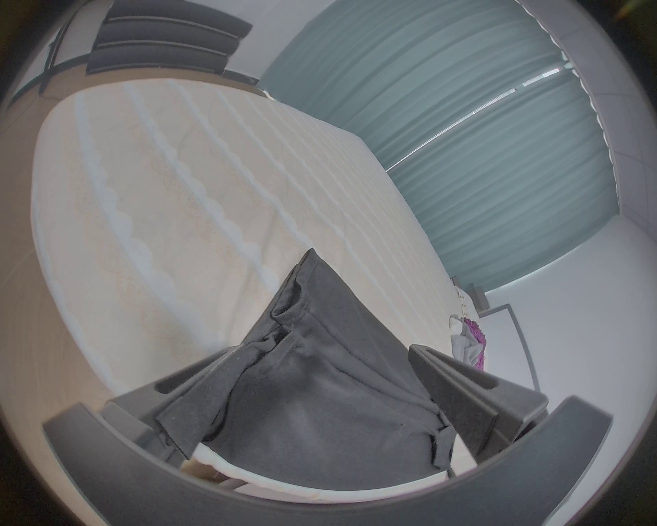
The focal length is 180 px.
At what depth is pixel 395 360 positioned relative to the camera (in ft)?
0.783

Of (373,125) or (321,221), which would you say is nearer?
(321,221)

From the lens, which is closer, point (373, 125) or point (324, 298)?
point (324, 298)

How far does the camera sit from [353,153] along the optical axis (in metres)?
0.683

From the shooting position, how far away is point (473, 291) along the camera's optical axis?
1636 millimetres

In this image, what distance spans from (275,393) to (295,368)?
2.6cm

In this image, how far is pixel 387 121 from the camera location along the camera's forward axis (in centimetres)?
119.7

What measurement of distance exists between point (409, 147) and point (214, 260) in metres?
1.666

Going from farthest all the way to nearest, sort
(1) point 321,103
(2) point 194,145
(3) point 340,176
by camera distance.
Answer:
(1) point 321,103
(3) point 340,176
(2) point 194,145

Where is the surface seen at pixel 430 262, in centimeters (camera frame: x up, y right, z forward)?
(0.9, 55.1, 87.7)

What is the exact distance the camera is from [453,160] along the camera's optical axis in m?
1.152

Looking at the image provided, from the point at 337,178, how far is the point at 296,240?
267 mm

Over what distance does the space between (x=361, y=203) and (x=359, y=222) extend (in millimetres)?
99

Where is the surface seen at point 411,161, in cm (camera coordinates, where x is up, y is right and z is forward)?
(87.1, 70.5, 129.8)

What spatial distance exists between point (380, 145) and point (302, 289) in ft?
5.330

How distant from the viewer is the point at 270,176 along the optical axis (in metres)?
0.224

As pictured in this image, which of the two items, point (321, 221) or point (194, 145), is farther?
point (321, 221)

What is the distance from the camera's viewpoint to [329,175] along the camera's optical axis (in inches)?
14.74

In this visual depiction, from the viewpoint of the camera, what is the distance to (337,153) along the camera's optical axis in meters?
0.512

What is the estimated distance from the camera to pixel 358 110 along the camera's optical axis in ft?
4.000

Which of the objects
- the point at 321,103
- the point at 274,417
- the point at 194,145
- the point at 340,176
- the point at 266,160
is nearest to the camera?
the point at 274,417

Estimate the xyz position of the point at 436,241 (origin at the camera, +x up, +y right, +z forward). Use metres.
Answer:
(0.220, 1.060, 1.571)

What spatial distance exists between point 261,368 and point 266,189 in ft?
0.651
